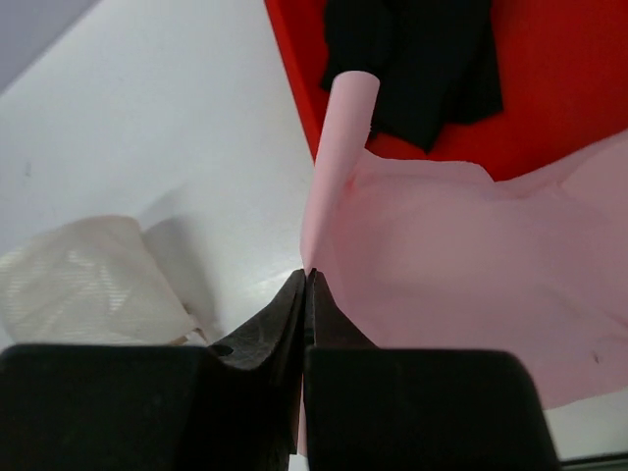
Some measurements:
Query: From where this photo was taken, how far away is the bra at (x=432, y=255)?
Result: 24.5 centimetres
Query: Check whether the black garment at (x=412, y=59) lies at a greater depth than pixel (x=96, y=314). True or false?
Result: False
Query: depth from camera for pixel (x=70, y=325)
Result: 37.4 centimetres
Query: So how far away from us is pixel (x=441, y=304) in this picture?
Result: 24.2 centimetres
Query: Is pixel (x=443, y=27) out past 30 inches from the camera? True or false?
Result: False
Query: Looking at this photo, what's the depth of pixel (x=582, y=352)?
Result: 24.7 centimetres
